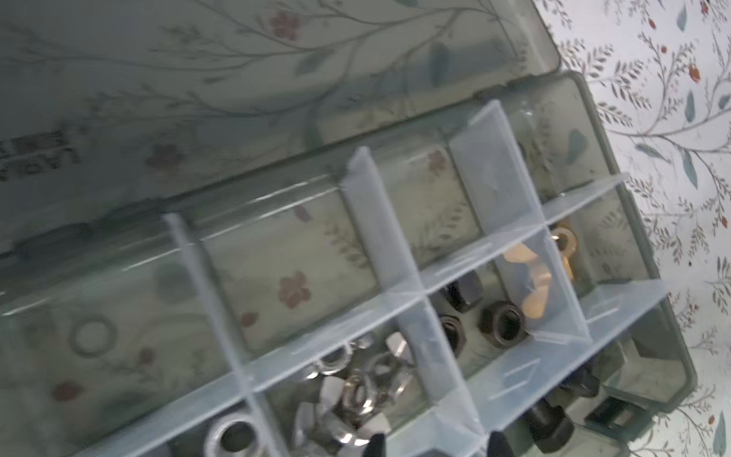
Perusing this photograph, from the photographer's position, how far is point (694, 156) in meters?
0.30

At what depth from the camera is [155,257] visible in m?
0.19

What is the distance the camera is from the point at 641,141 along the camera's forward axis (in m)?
0.28

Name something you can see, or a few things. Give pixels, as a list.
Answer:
- translucent grey-green plastic organiser tray (654, 302)

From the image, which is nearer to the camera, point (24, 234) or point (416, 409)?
point (24, 234)

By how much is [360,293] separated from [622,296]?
0.518 ft

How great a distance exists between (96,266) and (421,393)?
0.528 ft

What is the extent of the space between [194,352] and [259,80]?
0.13 metres

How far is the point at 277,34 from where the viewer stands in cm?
22.2

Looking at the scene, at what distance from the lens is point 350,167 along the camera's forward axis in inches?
7.33

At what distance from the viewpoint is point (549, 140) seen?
0.25 metres

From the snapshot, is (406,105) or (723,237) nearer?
(406,105)

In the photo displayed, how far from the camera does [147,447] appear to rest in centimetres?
13.5

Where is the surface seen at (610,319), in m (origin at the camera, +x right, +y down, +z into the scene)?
(0.136, 0.047, 0.194)

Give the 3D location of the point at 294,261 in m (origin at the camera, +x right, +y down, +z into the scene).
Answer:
(-0.034, 0.016, 0.208)

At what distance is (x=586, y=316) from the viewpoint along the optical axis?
21.1 centimetres

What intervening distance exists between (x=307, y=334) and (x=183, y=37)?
149mm

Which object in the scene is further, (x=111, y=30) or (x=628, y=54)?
(x=628, y=54)
